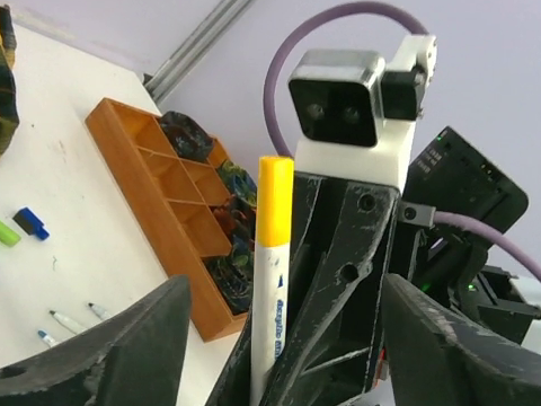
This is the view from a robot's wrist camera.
[request] Depth to pixel [400, 126], please.
[reply] Approximately 21.4 centimetres.
[request] Which is at less depth: pixel [234, 318] or pixel [246, 378]?
[reply] Pixel [246, 378] is the nearer one.
[request] what is distance of pixel [47, 41] to the camera
[reply] 67.8 centimetres.
[request] How much more depth does pixel [173, 176] have than pixel [134, 342]?
[reply] Pixel [173, 176] sits 54.4 centimetres further back.
[request] From this vantage point, how far off is pixel [457, 394]?
[reply] Approximately 7.9 centimetres.
[request] How far is it from pixel [246, 378] over to pixel [134, 342]?
[reply] 8.6 centimetres or so.
